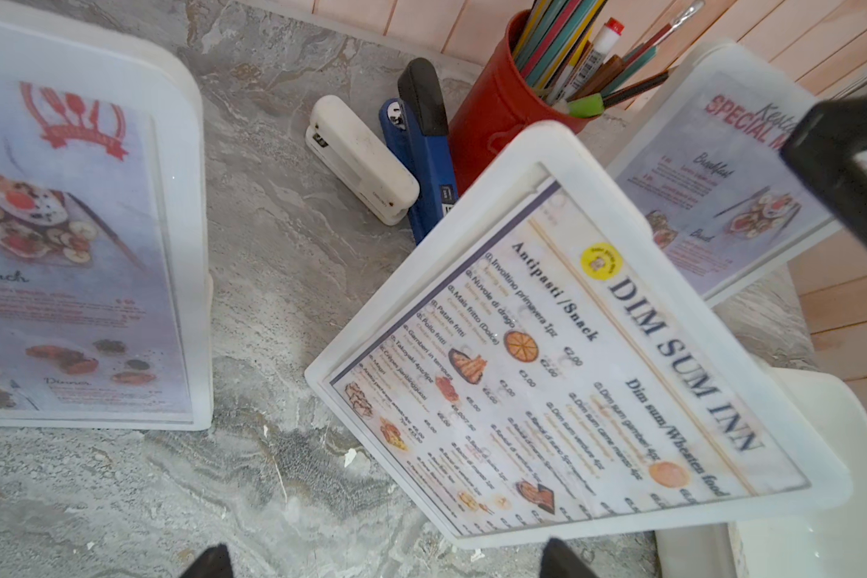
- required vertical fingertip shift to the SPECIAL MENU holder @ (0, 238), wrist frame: Up 54 mm
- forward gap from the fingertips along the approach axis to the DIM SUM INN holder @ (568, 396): 84 mm
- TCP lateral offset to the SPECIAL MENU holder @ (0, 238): Left 120 mm
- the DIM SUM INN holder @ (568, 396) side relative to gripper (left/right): Right
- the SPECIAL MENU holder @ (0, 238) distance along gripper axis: 63 mm
